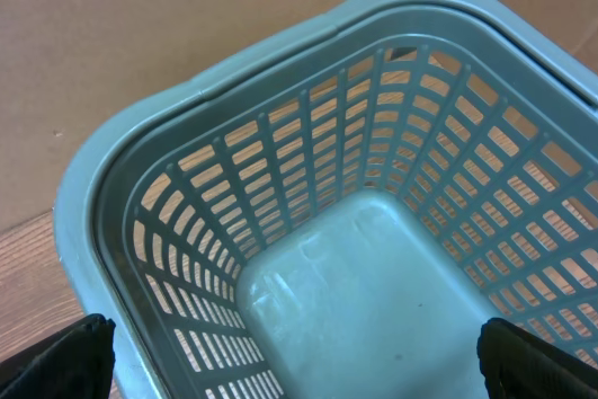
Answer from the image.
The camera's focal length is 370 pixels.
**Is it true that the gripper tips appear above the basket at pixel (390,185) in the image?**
No.

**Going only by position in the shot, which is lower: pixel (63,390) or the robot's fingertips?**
Pixel (63,390) is lower in the shot.

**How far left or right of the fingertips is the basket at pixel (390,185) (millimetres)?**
Around 101 mm right.

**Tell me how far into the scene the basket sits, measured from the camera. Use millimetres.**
Somewhere near 444 mm.

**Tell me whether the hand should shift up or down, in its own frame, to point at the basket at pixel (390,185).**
Move down.

